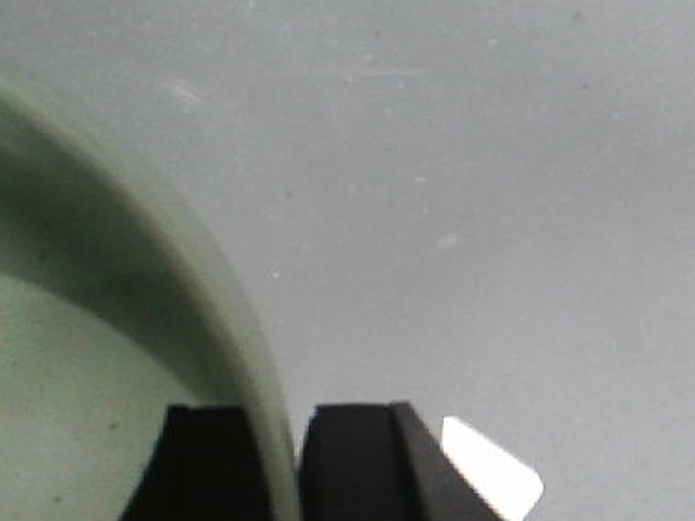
If I'm looking through this camera, how far away is the spot at pixel (368, 80)? Use centimetres. Answer in a sentence.
The camera depth at the spot at pixel (368, 80) is 16.3 centimetres.

How far is the spot at pixel (536, 490) from where the picture was taken? Use centimetres. Answer in a sentence.
The z-distance from the camera to the spot at pixel (536, 490) is 17.5 centimetres.

please estimate depth for the spot at pixel (355, 34)
Use centimetres. Answer in a sentence.
The spot at pixel (355, 34) is at a depth of 16.2 centimetres.

Where along the depth axis is the spot at pixel (444, 102), counting from the camera? Use centimetres. Answer in a sentence.
In camera coordinates, the spot at pixel (444, 102) has a depth of 16.4 centimetres.

